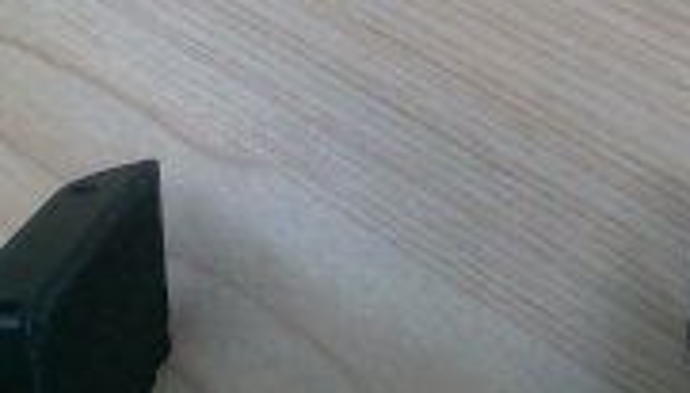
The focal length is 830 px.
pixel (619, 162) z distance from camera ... 4.6 inches
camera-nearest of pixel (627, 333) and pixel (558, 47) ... Pixel (627, 333)
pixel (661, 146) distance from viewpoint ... 4.6 inches
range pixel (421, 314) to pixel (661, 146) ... 1.7 inches
